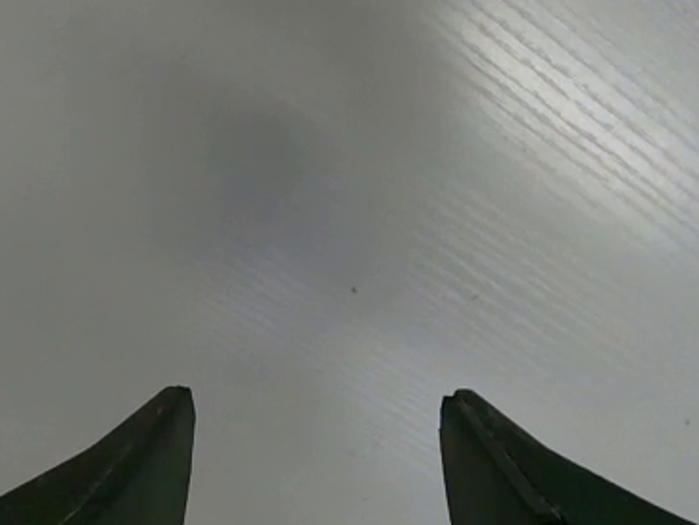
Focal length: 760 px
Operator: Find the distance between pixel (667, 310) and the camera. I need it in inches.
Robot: 10.1
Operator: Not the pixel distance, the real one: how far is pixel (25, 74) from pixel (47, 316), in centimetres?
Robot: 8.6
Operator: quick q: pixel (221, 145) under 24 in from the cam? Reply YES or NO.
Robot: YES.
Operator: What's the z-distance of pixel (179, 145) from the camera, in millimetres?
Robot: 250
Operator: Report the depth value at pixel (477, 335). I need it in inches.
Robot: 10.4
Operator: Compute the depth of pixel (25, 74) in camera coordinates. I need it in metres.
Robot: 0.246
